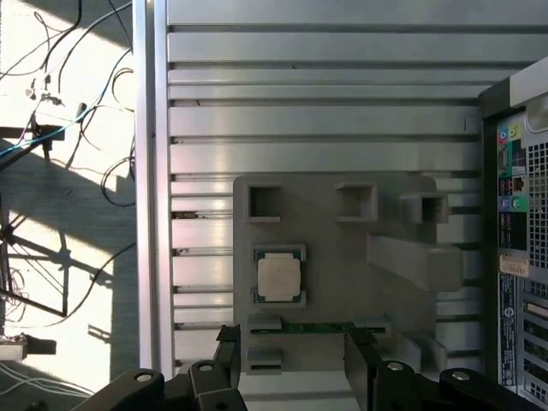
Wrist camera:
The cpu at (279,277) and the grey fixture plate at (343,256) sit about 2.9 inches from each other.
Along the camera's viewing axis, the thin green strip at (300,325) is 13.9 inches out.
Relative to the camera, the cpu at (279,277) sits at a depth of 13.4 inches.
